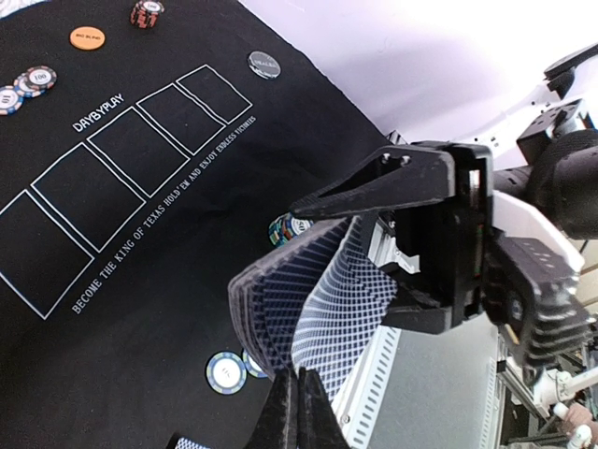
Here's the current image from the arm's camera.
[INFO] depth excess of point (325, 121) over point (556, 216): 0.387 metres
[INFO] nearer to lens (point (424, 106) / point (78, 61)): point (78, 61)
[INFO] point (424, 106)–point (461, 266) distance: 0.603 metres
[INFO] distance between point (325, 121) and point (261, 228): 0.270 metres
